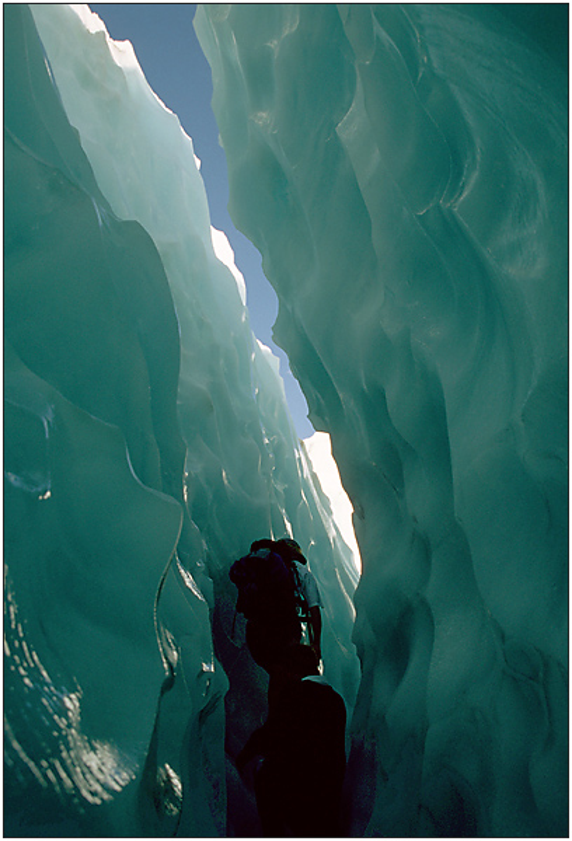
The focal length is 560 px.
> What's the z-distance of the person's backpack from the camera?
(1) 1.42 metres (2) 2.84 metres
(2)
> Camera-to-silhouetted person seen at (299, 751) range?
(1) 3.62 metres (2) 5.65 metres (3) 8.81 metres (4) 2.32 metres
(4)
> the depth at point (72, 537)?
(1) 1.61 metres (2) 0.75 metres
(1)
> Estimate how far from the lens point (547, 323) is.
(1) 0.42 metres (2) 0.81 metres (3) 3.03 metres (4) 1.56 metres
(4)
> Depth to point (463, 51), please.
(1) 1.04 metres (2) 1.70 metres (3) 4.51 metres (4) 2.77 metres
(2)
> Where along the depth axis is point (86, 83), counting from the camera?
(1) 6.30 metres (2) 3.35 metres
(2)
